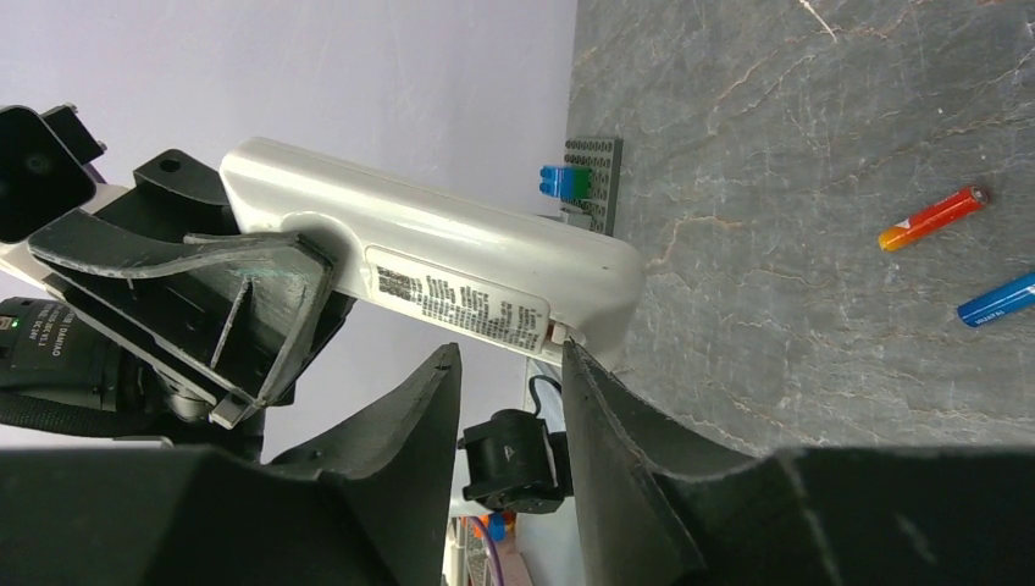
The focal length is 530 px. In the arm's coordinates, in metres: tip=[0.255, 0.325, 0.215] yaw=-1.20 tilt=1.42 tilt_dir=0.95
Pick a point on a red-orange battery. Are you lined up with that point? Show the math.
Red-orange battery: pixel (968, 200)
Where the gripper would land, going straight down: (616, 353)
Error right in the image ~ -0.006 m (measured parallel to the ground, though from here the point appears right of the landing spot)
Error up in the image ~ 0.060 m
Image right, in the arm's axes = (cos(yaw), sin(yaw)) = (cos(-1.20), sin(-1.20)) = (0.362, -0.932)
Image up, in the arm's axes = (-sin(yaw), cos(yaw)) = (0.932, 0.362)
Move = error right * image right + error up * image up = -0.006 * (0.362, -0.932) + 0.060 * (0.932, 0.362) = (0.054, 0.027) m
Goal = tip + move = (0.255, 0.325) + (0.054, 0.027) = (0.309, 0.352) m
Length of the move = sqrt(0.054**2 + 0.027**2) = 0.060 m
Lined up (within 0.02 m)? 0.060 >= 0.02, so no
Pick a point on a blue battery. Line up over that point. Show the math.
Blue battery: pixel (1011, 298)
Where the gripper would land, going straight down: (616, 353)
Error right in the image ~ 0.005 m
Error up in the image ~ 0.019 m
Image right, in the arm's axes = (cos(yaw), sin(yaw)) = (cos(-1.20), sin(-1.20)) = (0.362, -0.932)
Image up, in the arm's axes = (-sin(yaw), cos(yaw)) = (0.932, 0.362)
Move = error right * image right + error up * image up = 0.005 * (0.362, -0.932) + 0.019 * (0.932, 0.362) = (0.020, 0.002) m
Goal = tip + move = (0.255, 0.325) + (0.020, 0.002) = (0.275, 0.327) m
Length of the move = sqrt(0.020**2 + 0.002**2) = 0.02010 m
Lined up to begin with (within 0.02 m)? 0.02010 >= 0.02, so no
